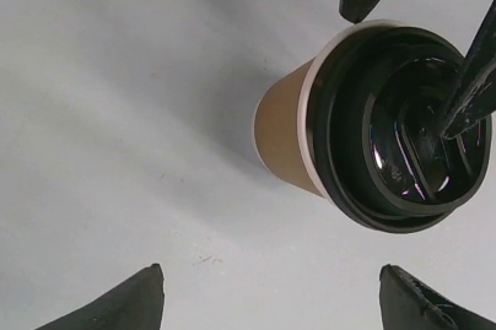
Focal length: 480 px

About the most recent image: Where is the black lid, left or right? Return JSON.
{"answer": "right"}
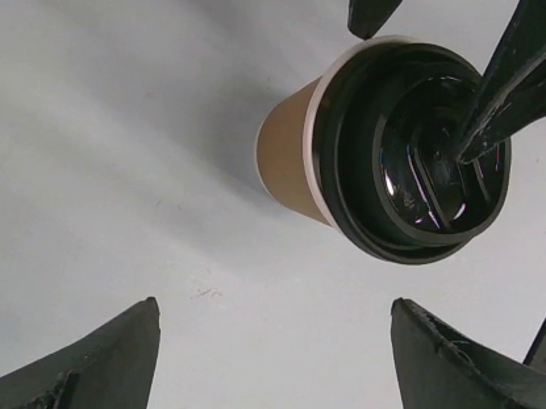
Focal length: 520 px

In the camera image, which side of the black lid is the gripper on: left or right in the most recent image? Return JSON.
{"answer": "left"}
